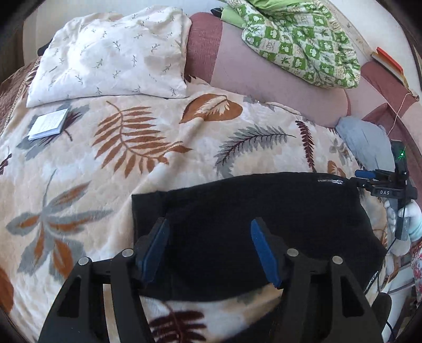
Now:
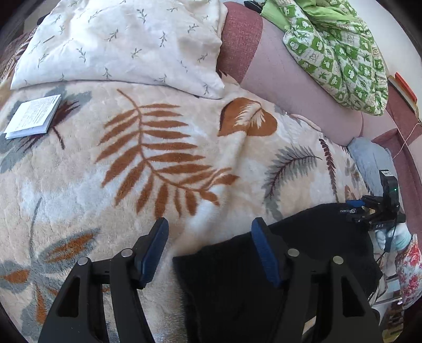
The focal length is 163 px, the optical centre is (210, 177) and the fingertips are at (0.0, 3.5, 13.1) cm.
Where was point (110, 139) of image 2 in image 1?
[101, 132]
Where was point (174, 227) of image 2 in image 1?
[136, 179]
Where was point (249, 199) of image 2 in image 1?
[200, 164]
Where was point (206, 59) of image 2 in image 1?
[170, 68]
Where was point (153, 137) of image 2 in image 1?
[130, 128]
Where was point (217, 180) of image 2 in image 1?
[169, 149]
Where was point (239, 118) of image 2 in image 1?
[200, 108]
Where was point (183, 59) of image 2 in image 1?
[151, 72]
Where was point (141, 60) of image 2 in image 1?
[120, 78]
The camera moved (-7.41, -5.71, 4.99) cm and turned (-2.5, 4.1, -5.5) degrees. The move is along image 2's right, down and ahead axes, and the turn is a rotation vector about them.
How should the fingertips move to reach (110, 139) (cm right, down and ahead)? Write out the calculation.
Match in image 1: (101, 132)
Lens distortion: too large to triangulate
Depth by eye ~ 14.1 cm
Right of the camera ~ -10.3 cm
Down from the camera ~ -4.0 cm
From the fingertips = (right, down, depth) - fingertips = (-10.3, -4.0, 14.1) - (0.0, 3.5, 13.1) = (-10.3, -7.5, 1.0) cm
Between the fingers? no
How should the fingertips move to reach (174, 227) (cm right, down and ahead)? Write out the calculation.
Match in image 1: (136, 179)
Lens distortion: small
Corrected for the turn = (136, 179) rotated by (2.5, -4.1, 5.5) degrees = (122, 164)
Shift in y = 164 - 227 = -63 px
Pixels from centre = 164 - 177 = -13 px
Depth = (focal length * move down - pixels from centre * move ahead) / shift = (163 * (-5.71) - (-13) * 4.99) / (-63) = (-930.73 - (-64.87)) / (-63) = -865.86 / (-63) = 13.7 cm
Right of the camera ~ -3.1 cm
Down from the camera ~ 4.4 cm
From the fingertips = (right, down, depth) - fingertips = (-3.1, 4.4, 13.7) - (0.0, 3.5, 13.1) = (-3.1, 0.9, 0.6) cm
Between the fingers? maybe
